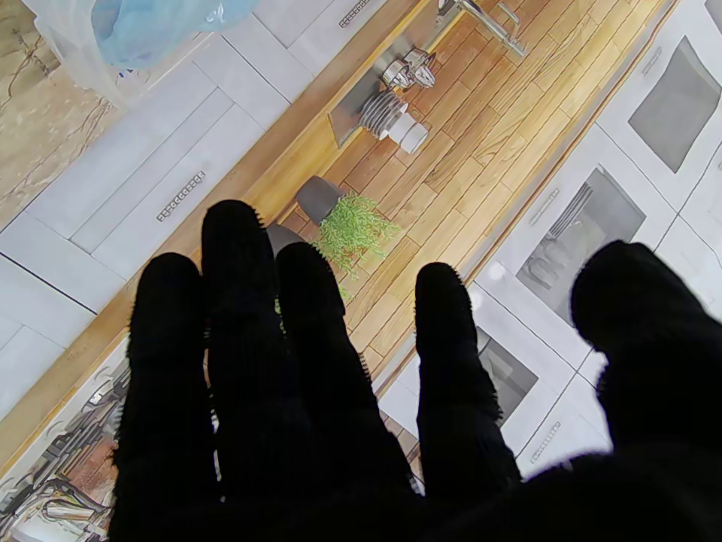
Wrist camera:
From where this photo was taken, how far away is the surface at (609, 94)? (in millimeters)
640 mm.
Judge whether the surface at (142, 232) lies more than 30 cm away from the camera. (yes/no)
Yes.
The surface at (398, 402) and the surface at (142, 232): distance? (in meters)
0.391 m.
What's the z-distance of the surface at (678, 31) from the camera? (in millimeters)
691 mm.
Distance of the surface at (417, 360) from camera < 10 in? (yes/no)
No.
